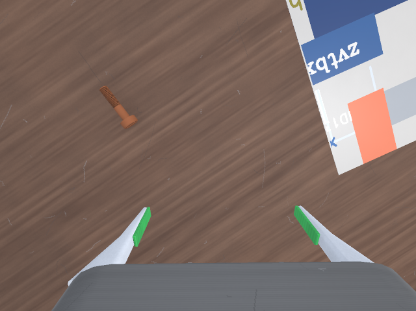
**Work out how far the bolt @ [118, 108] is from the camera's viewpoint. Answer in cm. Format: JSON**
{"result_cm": 12.6}

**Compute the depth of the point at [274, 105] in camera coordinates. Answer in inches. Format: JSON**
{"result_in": 5.6}

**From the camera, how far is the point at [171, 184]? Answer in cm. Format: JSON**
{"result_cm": 14.7}

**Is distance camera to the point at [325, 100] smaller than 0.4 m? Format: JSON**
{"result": true}

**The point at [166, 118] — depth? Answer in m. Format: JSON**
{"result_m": 0.138}

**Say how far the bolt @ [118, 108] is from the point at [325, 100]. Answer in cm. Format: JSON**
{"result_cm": 15.7}

